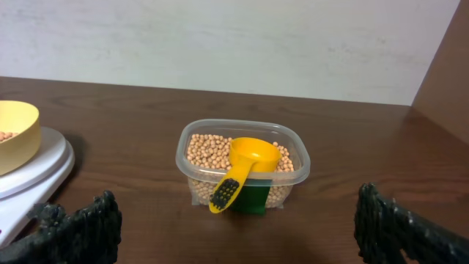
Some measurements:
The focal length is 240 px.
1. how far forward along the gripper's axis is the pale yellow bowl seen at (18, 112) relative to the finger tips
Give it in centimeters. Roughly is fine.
22 centimeters
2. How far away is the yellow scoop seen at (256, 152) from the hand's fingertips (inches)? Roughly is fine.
9 inches
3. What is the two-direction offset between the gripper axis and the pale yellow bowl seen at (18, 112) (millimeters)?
283 millimeters left; 36 millimeters down
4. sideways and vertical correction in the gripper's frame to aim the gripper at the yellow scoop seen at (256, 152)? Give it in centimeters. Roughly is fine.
3 centimeters right; 9 centimeters down
